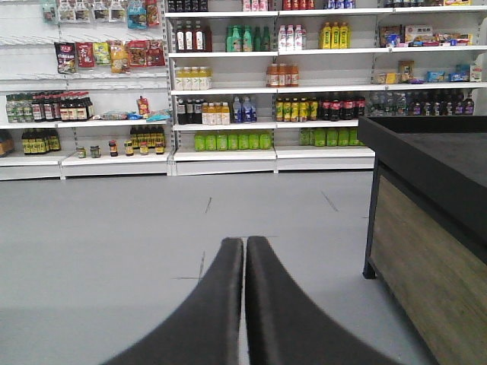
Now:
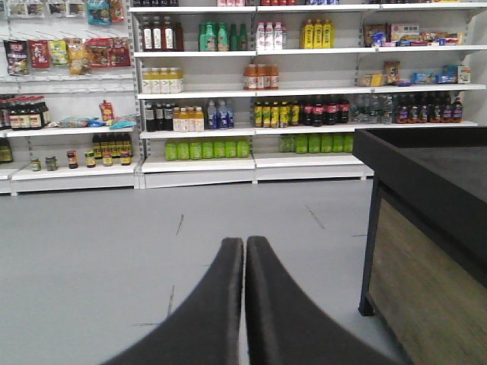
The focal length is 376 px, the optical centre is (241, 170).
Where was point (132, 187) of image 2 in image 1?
[165, 174]
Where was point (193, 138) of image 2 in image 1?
[220, 130]
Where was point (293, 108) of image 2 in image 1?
[312, 104]
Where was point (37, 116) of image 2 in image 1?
[84, 110]
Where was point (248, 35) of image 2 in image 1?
[271, 37]
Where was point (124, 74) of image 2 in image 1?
[159, 72]
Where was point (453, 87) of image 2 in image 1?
[464, 84]
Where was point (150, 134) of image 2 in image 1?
[181, 126]
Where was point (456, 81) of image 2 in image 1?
[468, 80]
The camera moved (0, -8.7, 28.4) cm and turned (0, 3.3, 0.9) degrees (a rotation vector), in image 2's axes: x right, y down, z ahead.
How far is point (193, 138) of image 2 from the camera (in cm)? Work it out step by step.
Match in image 1: (220, 130)
Lens distortion: small
Corrected for the turn = (220, 130) rotated by (0, -3.3, -0.9) degrees = (198, 130)
Disparity in y = 130 - 138 = -8 px, too small to triangulate
Depth ≈ 308.3 cm
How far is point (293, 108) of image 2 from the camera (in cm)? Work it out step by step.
Match in image 1: (312, 104)
Lens distortion: small
Corrected for the turn = (312, 104) rotated by (0, -3.3, -0.9) degrees = (289, 104)
Disparity in x = 289 - 293 = -4 px, too small to triangulate
Depth ≈ 304.6 cm
